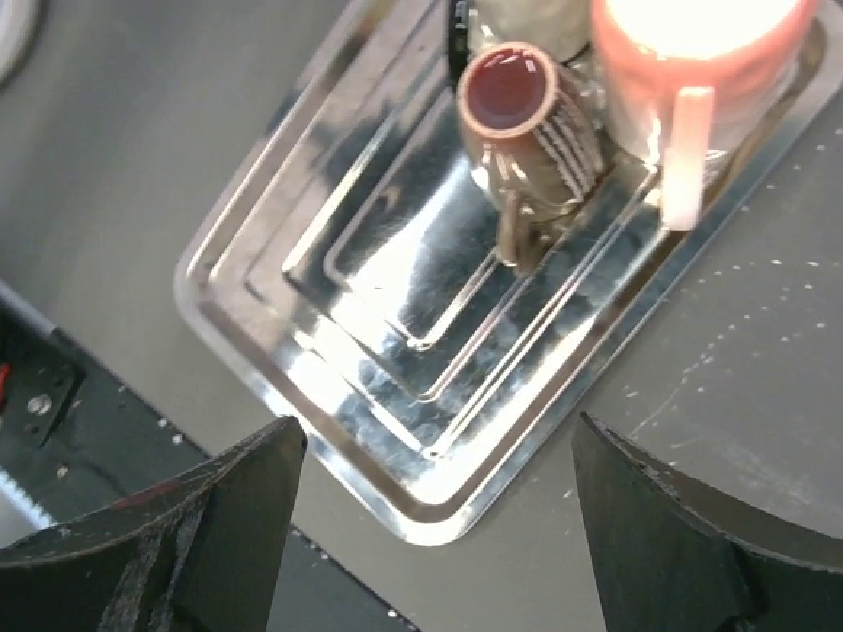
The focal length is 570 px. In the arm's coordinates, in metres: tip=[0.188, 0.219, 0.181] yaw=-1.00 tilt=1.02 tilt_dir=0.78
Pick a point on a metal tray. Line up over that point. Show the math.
Metal tray: pixel (351, 362)
Where the gripper would land: (539, 422)
Gap right in the image ≈ -0.115 m
Gap up in the image ≈ 0.034 m
Image right, in the arm's axes = (cos(yaw), sin(yaw)) = (cos(-1.00), sin(-1.00)) = (0.540, -0.841)
Image up, in the arm's axes = (-sin(yaw), cos(yaw)) = (0.841, 0.540)
Move = gap right × image right + gap up × image up = -0.115 × (0.540, -0.841) + 0.034 × (0.841, 0.540) = (-0.034, 0.115) m
Target = tip + move = (0.188, 0.219) + (-0.034, 0.115) = (0.154, 0.334) m
Length of the move = √((-0.034)² + 0.115²) = 0.120 m
Lined up before moving (within 0.02 m)? 0.120 ≥ 0.02, so no
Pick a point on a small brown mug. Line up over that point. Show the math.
Small brown mug: pixel (518, 122)
Where the gripper would land: (539, 422)
Gap right in the image ≈ 0.007 m (as if seen from straight overhead; perspective puts the point's pixel left of the landing spot)
Gap up in the image ≈ 0.122 m
Image right, in the arm's axes = (cos(yaw), sin(yaw)) = (cos(-1.00), sin(-1.00)) = (0.540, -0.841)
Image up, in the arm's axes = (-sin(yaw), cos(yaw)) = (0.841, 0.540)
Move = gap right × image right + gap up × image up = 0.007 × (0.540, -0.841) + 0.122 × (0.841, 0.540) = (0.106, 0.060) m
Target = tip + move = (0.188, 0.219) + (0.106, 0.060) = (0.294, 0.279) m
Length of the move = √(0.106² + 0.060²) = 0.122 m
Lined up before moving (within 0.02 m)? 0.122 ≥ 0.02, so no
